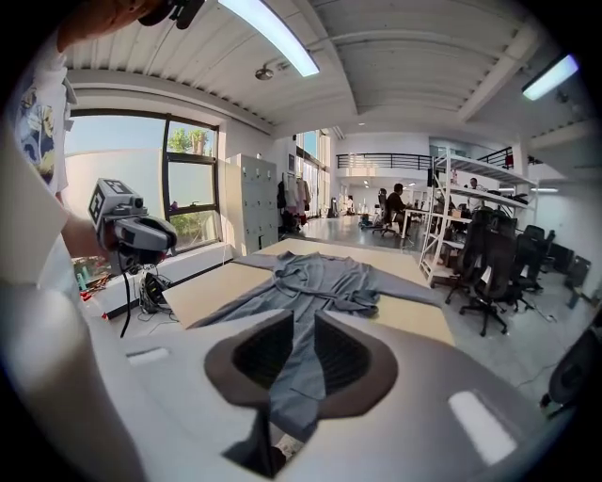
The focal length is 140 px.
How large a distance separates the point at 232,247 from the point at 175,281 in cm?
110.0

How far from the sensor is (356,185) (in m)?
6.396

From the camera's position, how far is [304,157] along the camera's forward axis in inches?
191.82

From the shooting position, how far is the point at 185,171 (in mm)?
1737

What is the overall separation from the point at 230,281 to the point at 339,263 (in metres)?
0.553

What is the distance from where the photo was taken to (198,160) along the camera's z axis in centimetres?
185.5

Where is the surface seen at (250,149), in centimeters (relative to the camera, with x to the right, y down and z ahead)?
(-104.6, -183.8, 246.3)

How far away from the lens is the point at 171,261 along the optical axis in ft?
5.162

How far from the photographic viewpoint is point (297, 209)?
376.1 centimetres

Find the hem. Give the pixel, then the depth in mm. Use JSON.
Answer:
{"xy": [298, 372], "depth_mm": 228}

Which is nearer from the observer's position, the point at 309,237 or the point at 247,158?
the point at 247,158

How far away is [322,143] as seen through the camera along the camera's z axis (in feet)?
19.694

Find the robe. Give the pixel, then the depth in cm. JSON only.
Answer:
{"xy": [320, 283], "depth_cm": 56.1}

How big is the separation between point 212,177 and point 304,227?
296.0 centimetres

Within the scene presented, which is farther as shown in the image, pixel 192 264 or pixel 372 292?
pixel 192 264

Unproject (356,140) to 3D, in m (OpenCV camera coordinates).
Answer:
(2.759, -5.088, 6.074)

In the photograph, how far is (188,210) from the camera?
188.9 cm

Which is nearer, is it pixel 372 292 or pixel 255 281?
pixel 372 292

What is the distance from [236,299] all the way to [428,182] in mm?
3009
